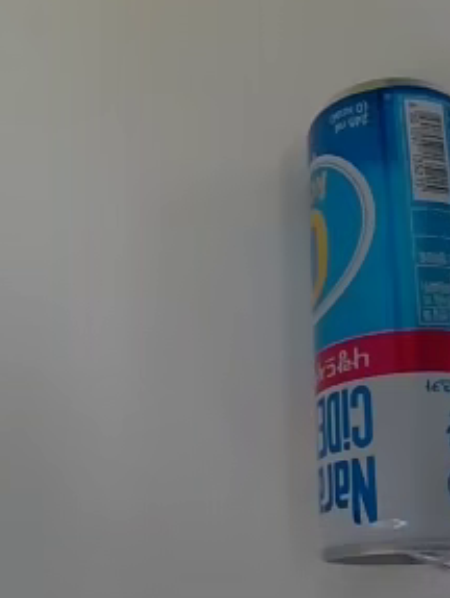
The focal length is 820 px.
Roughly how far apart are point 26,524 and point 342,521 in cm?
9.9

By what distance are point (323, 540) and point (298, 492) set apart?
0.109 feet

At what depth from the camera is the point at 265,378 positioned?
10.14 inches

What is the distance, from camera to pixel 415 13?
30.5cm

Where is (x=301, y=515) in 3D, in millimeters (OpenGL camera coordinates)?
(22, -62, -241)

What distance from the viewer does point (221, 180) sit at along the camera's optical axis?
287 mm

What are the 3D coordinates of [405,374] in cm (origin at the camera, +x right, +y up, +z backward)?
(4.5, -1.9, -20.6)

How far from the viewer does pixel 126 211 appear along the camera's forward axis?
0.941 feet

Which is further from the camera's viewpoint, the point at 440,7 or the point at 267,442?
the point at 440,7

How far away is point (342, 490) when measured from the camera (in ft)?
0.679

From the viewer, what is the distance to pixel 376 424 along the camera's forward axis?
20.5 cm

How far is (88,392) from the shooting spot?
26.3 centimetres

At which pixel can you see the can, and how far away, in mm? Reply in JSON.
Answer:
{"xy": [407, 324], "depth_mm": 210}

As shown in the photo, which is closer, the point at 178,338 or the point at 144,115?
the point at 178,338

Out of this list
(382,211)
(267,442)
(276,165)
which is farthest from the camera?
(276,165)

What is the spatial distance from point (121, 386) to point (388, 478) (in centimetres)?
9.6

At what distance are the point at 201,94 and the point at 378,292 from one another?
124mm

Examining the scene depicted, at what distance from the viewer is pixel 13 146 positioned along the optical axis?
0.992 ft
